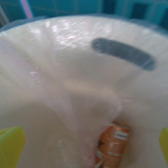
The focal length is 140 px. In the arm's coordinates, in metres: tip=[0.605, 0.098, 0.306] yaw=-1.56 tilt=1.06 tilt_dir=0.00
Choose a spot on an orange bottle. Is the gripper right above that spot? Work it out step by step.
Orange bottle: pixel (112, 145)
Going straight down, the gripper lands at: (91, 161)
Error right in the picture ~ 0.043 m
Error up in the picture ~ 0.026 m
Picture right, in the arm's axes = (cos(yaw), sin(yaw)) = (cos(-1.56), sin(-1.56)) = (0.011, -1.000)
Picture up, in the arm's axes = (-sin(yaw), cos(yaw)) = (1.000, 0.011)
Move = error right * picture right + error up * picture up = 0.043 * (0.011, -1.000) + 0.026 * (1.000, 0.011) = (0.026, -0.043) m
Target = tip + move = (0.605, 0.098) + (0.026, -0.043) = (0.631, 0.055) m
Distance to move = sqrt(0.026**2 + (-0.043)**2) = 0.050 m
Lined up (within 0.02 m)? 0.050 >= 0.02, so no
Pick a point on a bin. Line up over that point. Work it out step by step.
Bin: pixel (47, 70)
Going straight down, the gripper lands at: (91, 161)
Error right in the picture ~ -0.066 m
Error up in the picture ~ 0.108 m
Picture right, in the arm's axes = (cos(yaw), sin(yaw)) = (cos(-1.56), sin(-1.56)) = (0.011, -1.000)
Picture up, in the arm's axes = (-sin(yaw), cos(yaw)) = (1.000, 0.011)
Move = error right * picture right + error up * picture up = -0.066 * (0.011, -1.000) + 0.108 * (1.000, 0.011) = (0.107, 0.067) m
Target = tip + move = (0.605, 0.098) + (0.107, 0.067) = (0.712, 0.165) m
Distance to move = sqrt(0.107**2 + 0.067**2) = 0.126 m
Lined up to begin with (within 0.02 m)? 0.126 >= 0.02, so no
